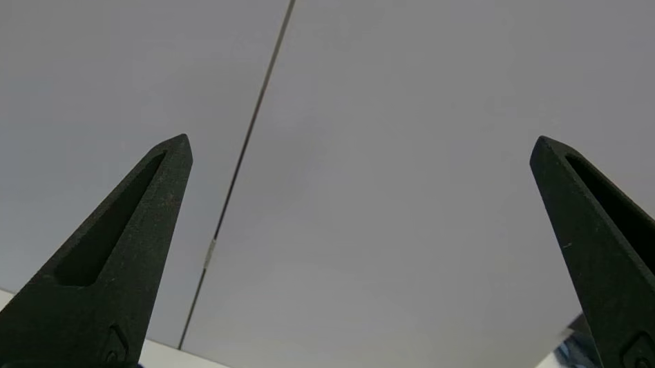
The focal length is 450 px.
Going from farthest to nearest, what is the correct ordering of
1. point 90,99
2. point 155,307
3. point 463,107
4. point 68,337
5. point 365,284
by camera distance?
point 155,307 → point 365,284 → point 90,99 → point 463,107 → point 68,337

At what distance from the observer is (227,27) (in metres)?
0.371

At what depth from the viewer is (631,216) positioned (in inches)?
3.54

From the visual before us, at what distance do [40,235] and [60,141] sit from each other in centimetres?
14.2

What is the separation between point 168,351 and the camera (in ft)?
1.989

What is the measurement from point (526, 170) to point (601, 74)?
0.323ft

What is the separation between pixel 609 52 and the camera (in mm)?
348

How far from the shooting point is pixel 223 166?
44.0cm

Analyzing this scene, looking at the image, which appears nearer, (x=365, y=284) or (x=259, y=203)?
(x=259, y=203)

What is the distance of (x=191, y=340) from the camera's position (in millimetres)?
587

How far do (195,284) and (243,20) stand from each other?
0.313 m

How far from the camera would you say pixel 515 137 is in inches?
15.34

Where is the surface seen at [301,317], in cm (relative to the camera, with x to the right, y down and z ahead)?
(-3.1, 15.9, 53.7)

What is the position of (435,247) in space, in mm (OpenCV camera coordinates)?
(110, 64, 459)

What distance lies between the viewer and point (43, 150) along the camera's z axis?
0.454 metres

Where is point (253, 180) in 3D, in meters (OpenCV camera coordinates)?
(-0.073, -0.004, 0.444)

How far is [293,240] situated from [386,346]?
0.613ft

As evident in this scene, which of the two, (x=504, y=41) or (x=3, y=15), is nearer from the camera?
(x=504, y=41)

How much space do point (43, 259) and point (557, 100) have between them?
1.923 feet

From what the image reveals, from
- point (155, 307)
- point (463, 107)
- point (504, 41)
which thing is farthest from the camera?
point (155, 307)

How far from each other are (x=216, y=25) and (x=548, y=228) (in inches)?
14.05

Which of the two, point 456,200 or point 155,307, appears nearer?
point 456,200

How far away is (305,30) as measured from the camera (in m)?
0.365
